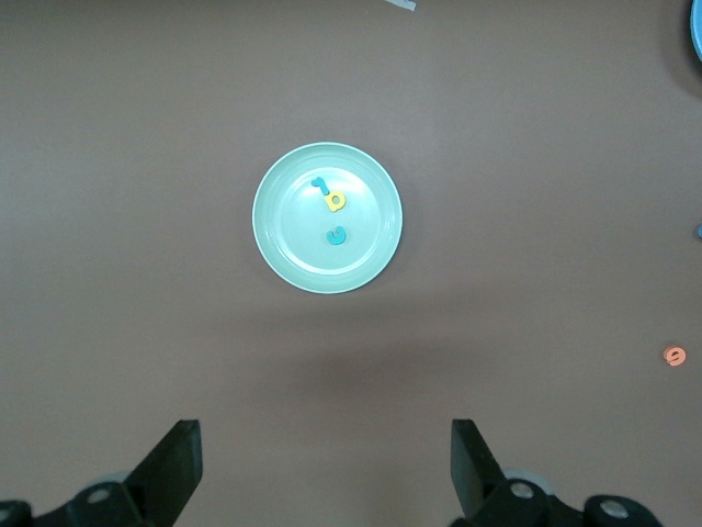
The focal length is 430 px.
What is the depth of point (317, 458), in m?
0.63
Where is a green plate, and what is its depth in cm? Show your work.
Pixel: (291, 237)
Edge pixels: (252, 218), (403, 218)
Span in the image = 403 - 252 = 151 px
Actual span ≈ 19.9 cm
Depth = focal length * actual span / span in the image = 430 * 19.9 / 151 = 56.7 cm
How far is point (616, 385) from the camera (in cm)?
59.9
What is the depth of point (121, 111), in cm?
57.4
